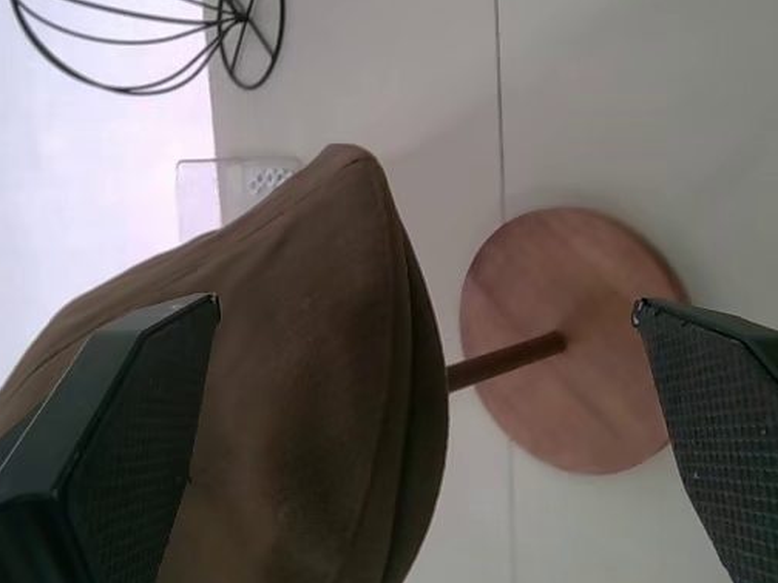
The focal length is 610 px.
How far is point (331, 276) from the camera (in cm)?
13.9
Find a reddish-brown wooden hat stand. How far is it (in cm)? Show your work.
Position in the image: (553, 283)
Edge pixels: (550, 463), (583, 209)
Apparent span = sqrt((583 - 550)^2 + (463 - 209)^2) = 256 px
True span: about 13.8 cm
Distance = focal length * true span / apparent span = 610 * 13.8 / 256 = 32.9 cm
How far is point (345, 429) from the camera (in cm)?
12.1
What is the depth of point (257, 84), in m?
0.576
